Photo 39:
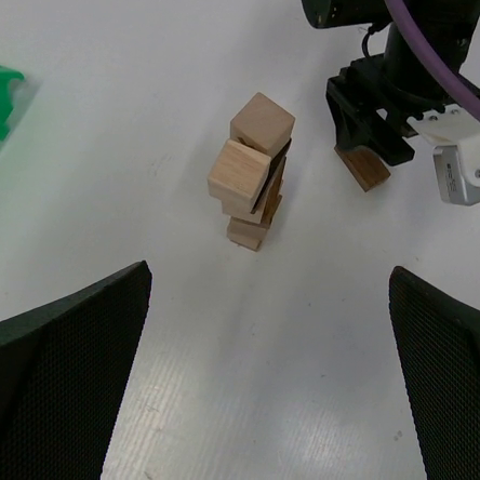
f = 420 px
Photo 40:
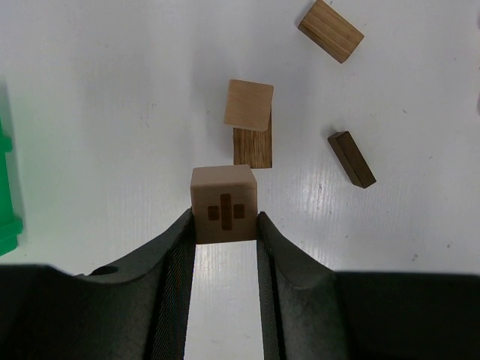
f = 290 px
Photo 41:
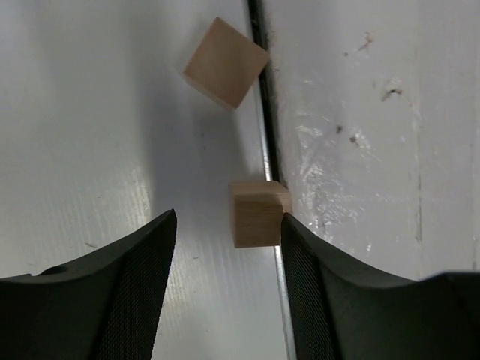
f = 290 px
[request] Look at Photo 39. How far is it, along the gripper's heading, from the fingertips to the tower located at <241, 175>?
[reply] Approx. 10.1 cm
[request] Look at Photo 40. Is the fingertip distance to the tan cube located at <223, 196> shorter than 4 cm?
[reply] Yes
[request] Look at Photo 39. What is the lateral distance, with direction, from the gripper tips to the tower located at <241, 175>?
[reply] Left by 2.1 cm
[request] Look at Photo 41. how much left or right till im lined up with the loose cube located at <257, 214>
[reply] Right by 1.6 cm
